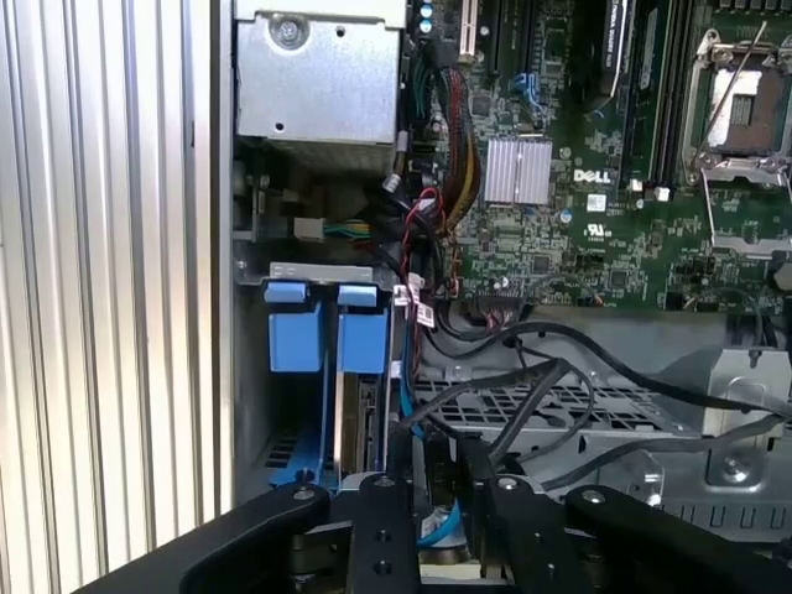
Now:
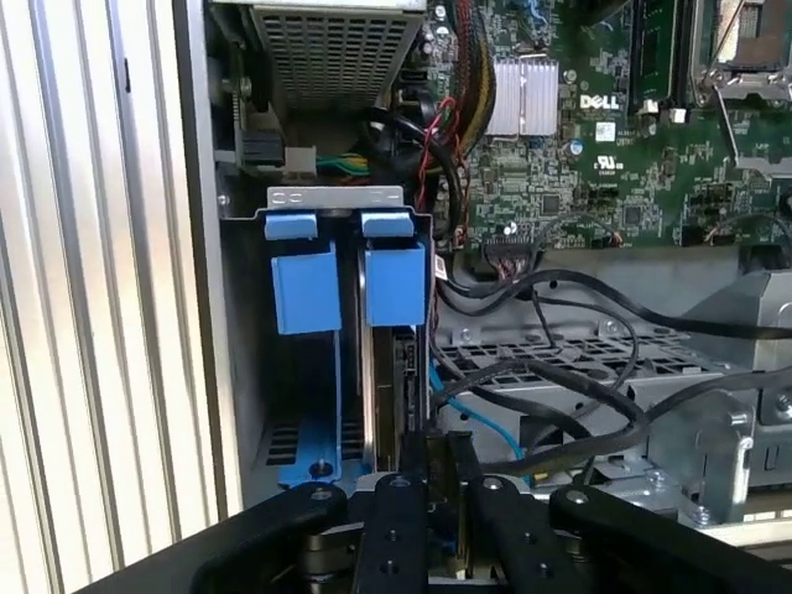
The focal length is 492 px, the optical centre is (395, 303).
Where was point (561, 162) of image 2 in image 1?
[553, 228]
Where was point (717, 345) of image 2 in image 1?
[677, 407]
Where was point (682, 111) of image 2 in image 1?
[666, 191]
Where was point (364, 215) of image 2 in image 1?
[341, 288]
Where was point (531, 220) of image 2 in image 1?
[522, 277]
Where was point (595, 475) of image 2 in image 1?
hidden
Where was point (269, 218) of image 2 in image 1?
[270, 284]
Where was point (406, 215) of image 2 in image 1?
[373, 290]
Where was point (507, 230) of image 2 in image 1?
[498, 285]
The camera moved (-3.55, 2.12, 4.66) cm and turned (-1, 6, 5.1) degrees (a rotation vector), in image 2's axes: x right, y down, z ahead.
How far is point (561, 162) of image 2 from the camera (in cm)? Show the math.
In image 1: (553, 228)
Lens distortion: small
Corrected for the turn = (553, 228) rotated by (1, -6, -5.1) degrees = (491, 210)
Shift in x = 491 - 561 = -70 px
Pixels from centre = 491 - 395 = 96 px
Depth = (focal length * move right - pixels from centre * move ahead) / shift = (492 * (-3.55) - 96 * 4.66) / (-70) = (-1746.6 - 447.36) / (-70) = -2193.96 / (-70) = 31.3 cm
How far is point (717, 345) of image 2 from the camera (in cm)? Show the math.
In image 1: (677, 407)
Lens distortion: small
Corrected for the turn = (677, 407) rotated by (1, -6, -5.1) degrees = (619, 371)
Shift in x = 619 - 717 = -98 px
Pixels from centre = 619 - 395 = 224 px
Depth = (focal length * move right - pixels from centre * move ahead) / shift = (492 * (-3.55) - 224 * 4.66) / (-98) = (-1746.6 - 1043.84) / (-98) = -2790.44 / (-98) = 28.5 cm
